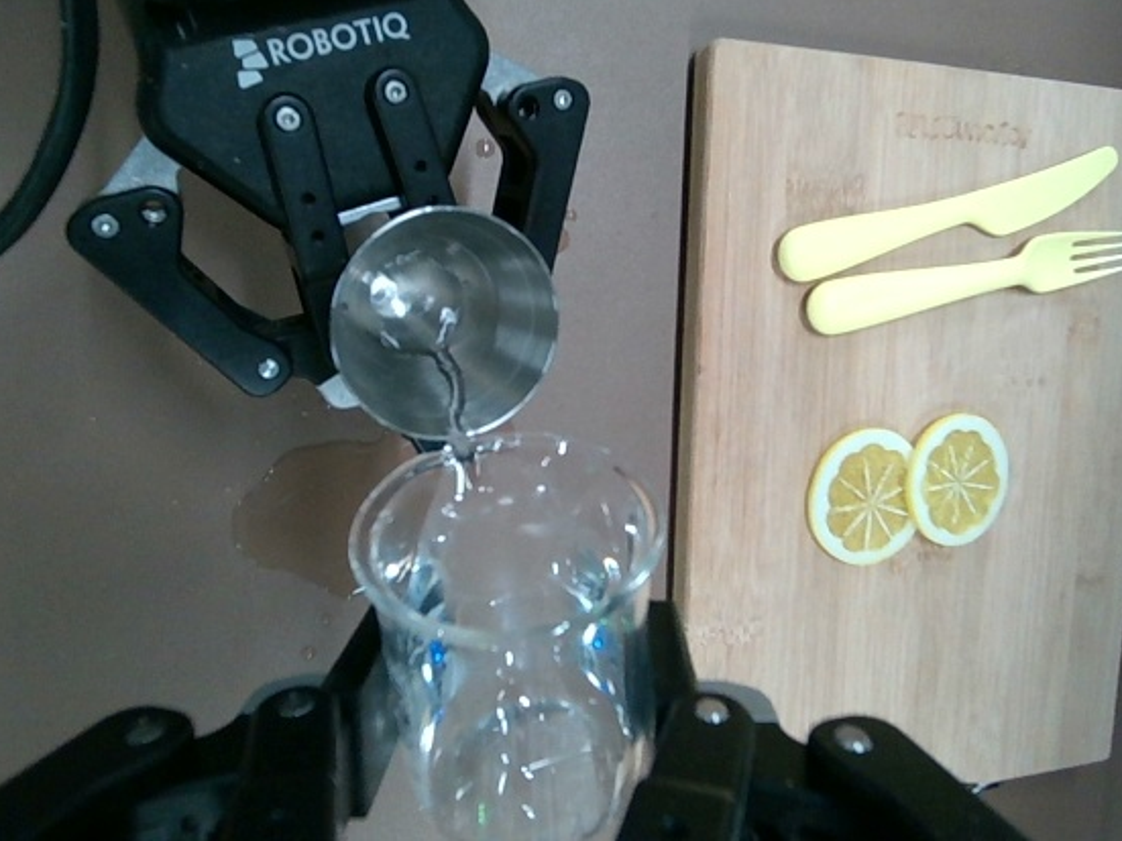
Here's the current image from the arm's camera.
Need depth of the wooden cutting board from the camera. Roughly is fine. Answer: Looks like 362 mm.
Find the true width of the jigger. Roughly is fine. Answer: About 41 mm.
Distance of the jigger from the lens? Roughly is fine. Answer: 151 mm, roughly.
